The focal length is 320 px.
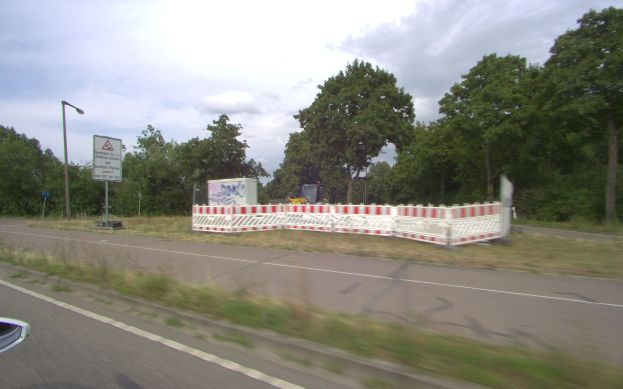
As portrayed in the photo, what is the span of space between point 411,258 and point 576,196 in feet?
66.2

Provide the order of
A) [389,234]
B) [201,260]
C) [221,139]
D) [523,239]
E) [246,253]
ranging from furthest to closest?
[221,139]
[523,239]
[389,234]
[246,253]
[201,260]

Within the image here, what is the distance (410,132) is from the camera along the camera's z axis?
27.7 m

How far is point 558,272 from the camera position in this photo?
5659 mm

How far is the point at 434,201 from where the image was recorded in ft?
165

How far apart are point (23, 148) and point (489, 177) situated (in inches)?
1908

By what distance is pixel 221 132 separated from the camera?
113 feet

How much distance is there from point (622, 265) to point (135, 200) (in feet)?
123

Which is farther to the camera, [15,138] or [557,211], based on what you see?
[15,138]

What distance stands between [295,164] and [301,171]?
1.57 metres

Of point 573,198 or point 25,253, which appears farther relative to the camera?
point 573,198

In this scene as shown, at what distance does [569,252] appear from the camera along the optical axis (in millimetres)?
8004

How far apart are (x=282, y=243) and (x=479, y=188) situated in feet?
104

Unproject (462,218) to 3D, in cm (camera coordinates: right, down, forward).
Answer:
(395, 47, 832)

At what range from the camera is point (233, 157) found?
3364 centimetres

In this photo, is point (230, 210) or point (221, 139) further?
point (221, 139)

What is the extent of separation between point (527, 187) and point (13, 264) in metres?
34.7

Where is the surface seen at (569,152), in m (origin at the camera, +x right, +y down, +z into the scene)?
(20.12, -3.63, 24.85)

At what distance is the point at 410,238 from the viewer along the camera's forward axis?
9616 mm

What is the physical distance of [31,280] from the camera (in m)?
6.37

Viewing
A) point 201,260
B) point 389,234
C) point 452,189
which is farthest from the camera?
point 452,189

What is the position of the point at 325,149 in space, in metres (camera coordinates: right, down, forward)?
(1.23, -4.32, 28.30)

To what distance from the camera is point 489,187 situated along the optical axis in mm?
29715
